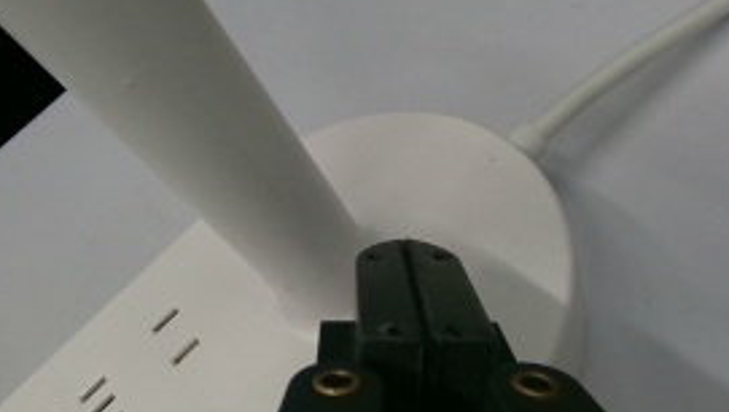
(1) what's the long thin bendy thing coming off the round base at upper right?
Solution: It's a cable plugged into or coming out of the base.
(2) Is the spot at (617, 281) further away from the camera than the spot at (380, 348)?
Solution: yes
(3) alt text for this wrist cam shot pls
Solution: Closed gripper over a round base with an upright post
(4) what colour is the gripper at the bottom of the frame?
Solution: The gripper is black.
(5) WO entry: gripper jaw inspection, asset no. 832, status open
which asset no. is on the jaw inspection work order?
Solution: The asset number is 832.
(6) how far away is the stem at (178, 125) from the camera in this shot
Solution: 8.1 cm
